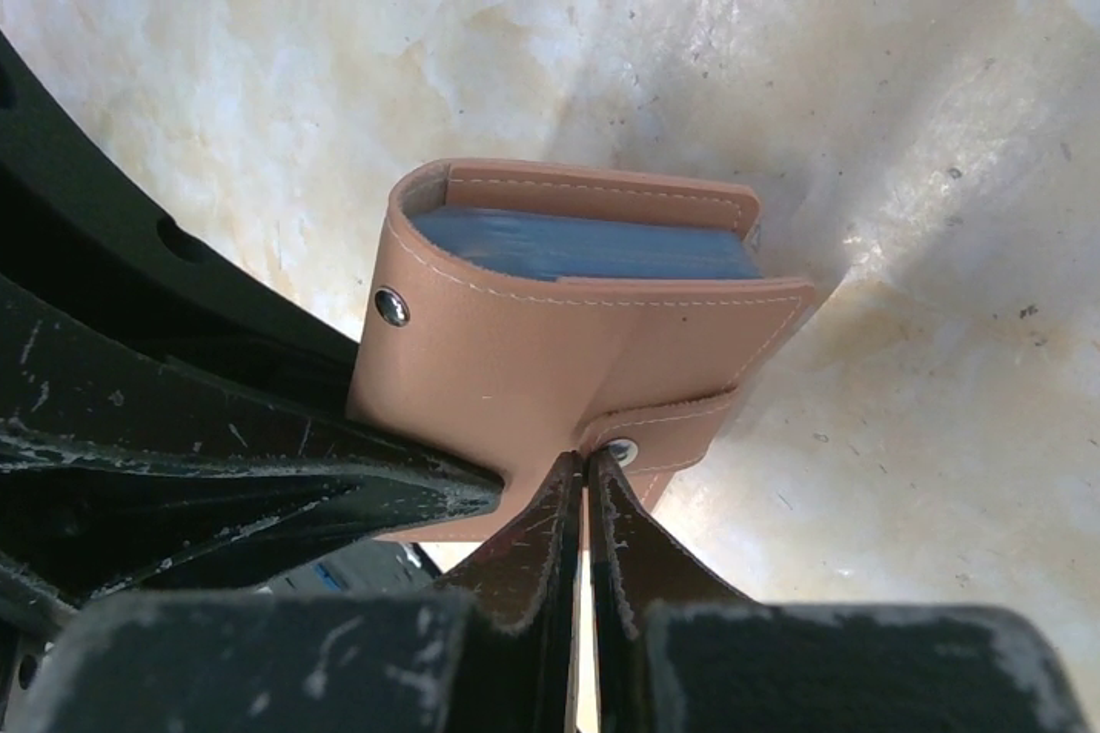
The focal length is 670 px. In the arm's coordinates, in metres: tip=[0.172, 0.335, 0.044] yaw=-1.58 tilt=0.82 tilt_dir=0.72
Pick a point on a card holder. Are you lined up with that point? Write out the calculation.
Card holder: at (526, 368)
Spot straight below the gripper: (661, 423)
Gap right in the picture ≈ 0.008 m (measured parallel to the ground, though from here the point appears left of the landing spot)
Gap up in the picture ≈ 0.030 m
Picture right, in the arm's axes = (cos(yaw), sin(yaw)) = (cos(-1.58), sin(-1.58)) = (-0.009, -1.000)
Picture up, in the arm's axes = (-sin(yaw), cos(yaw)) = (1.000, -0.009)
Move = gap right × picture right + gap up × picture up = 0.008 × (-0.009, -1.000) + 0.030 × (1.000, -0.009) = (0.030, -0.008) m
Target = tip + move = (0.172, 0.335) + (0.030, -0.008) = (0.202, 0.327) m
Length of the move = √(0.030² + (-0.008)²) = 0.031 m
Lined up (within 0.02 m)? 0.031 ≥ 0.02, so no
